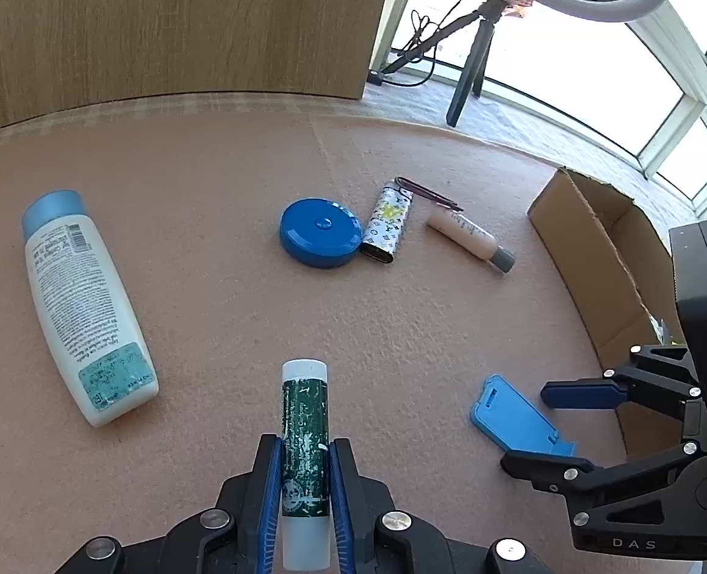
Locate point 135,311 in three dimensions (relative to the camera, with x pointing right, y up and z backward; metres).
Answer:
(-0.112, -0.009, -0.171)

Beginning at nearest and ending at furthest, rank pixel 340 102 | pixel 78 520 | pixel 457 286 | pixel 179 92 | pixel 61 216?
pixel 78 520
pixel 61 216
pixel 457 286
pixel 179 92
pixel 340 102

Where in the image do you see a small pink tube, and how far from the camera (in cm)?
(471,235), 26.2 cm

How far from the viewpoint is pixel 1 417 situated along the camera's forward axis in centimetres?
11.3

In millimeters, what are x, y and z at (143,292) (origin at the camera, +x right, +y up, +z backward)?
(-111, 0, -178)

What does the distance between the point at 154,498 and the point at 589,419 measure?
278 millimetres

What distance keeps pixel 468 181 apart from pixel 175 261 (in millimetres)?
271

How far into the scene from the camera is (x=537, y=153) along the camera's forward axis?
18.75 inches

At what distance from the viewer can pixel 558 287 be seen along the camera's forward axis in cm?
29.3

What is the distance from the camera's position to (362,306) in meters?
0.21

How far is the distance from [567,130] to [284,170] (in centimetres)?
69.8

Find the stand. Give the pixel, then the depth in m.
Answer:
(520, 414), 0.201 m

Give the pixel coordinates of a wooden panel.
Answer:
(132,18)

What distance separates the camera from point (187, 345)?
0.17m

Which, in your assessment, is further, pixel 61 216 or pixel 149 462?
pixel 61 216

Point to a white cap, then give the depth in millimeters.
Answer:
[305, 371], 121 millimeters

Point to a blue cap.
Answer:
(55, 212)

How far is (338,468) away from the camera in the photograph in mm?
99

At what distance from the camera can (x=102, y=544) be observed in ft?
0.17

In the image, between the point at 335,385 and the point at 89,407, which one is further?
the point at 335,385

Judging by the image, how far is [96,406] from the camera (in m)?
0.12

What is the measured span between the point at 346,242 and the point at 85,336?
151 millimetres

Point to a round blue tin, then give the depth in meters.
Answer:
(319, 232), 0.221 meters
